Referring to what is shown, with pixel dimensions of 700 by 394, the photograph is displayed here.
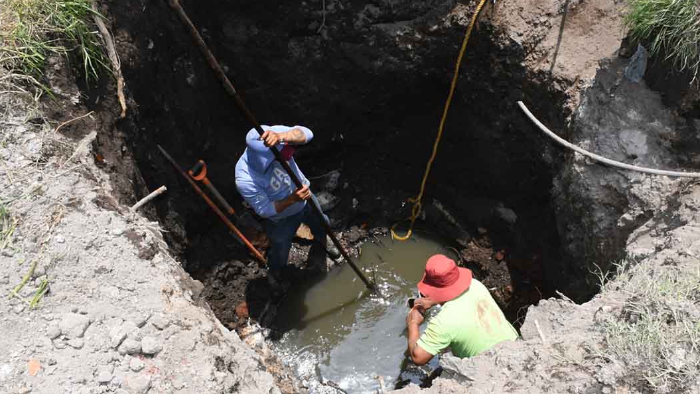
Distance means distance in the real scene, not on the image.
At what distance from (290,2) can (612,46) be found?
263 cm

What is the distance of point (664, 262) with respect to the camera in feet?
7.76

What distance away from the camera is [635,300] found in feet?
6.94

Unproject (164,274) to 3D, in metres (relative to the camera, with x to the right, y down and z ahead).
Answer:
(-0.92, 0.39, 2.36)

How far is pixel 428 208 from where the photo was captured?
4925mm

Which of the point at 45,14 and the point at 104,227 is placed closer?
the point at 104,227

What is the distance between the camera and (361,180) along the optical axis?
5.00 m

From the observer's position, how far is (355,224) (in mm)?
4939

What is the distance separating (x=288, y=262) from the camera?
15.2 ft

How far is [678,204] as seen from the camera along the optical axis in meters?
2.68

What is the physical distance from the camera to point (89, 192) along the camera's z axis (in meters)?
2.53

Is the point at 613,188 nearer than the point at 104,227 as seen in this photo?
No

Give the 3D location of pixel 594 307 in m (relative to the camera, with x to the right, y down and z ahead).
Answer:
(1.23, 0.55, 2.28)

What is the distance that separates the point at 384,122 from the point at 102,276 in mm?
3172

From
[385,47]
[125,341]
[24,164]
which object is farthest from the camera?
[385,47]

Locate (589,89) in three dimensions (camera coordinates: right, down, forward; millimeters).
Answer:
(1673, -748, 3179)

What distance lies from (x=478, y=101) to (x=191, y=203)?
267cm

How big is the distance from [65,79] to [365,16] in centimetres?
238

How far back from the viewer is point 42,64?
2.81 meters

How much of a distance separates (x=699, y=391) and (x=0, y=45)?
3.88m

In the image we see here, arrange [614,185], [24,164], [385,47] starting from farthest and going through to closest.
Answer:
1. [385,47]
2. [614,185]
3. [24,164]

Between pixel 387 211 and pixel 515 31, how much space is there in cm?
219

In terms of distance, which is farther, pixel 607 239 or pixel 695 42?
pixel 607 239
